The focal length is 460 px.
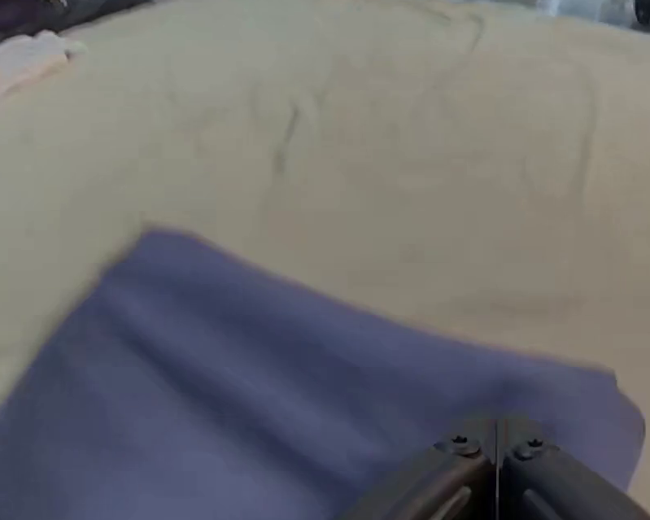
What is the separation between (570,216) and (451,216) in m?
0.078

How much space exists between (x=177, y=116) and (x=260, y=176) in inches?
6.19

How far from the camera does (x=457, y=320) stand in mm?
214

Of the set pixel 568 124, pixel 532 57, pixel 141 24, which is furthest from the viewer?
pixel 141 24

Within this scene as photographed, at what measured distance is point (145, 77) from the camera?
53.3 cm

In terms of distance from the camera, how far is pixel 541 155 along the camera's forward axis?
0.322 meters

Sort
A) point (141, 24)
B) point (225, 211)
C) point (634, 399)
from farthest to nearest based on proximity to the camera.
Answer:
point (141, 24) > point (225, 211) > point (634, 399)

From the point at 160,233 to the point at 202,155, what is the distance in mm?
103

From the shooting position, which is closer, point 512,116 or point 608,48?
point 512,116

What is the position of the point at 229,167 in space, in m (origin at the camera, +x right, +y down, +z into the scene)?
(-0.073, -0.066, 0.344)

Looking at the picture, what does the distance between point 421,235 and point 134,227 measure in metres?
0.186

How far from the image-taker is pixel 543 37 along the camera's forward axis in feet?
1.984

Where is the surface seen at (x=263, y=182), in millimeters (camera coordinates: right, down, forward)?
(-44, -52, 324)

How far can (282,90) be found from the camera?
45.2cm

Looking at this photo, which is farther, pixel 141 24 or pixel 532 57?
pixel 141 24

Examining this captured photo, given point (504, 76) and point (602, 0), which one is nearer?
point (504, 76)

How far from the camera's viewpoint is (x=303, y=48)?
56.8 cm

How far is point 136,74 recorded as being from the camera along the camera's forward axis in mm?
546

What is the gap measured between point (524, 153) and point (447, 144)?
6.1 cm

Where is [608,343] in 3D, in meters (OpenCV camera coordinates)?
(0.131, 0.043, 0.188)

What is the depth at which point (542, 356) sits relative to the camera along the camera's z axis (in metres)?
0.184

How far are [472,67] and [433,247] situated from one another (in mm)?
333

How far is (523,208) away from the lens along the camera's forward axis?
27.4 cm
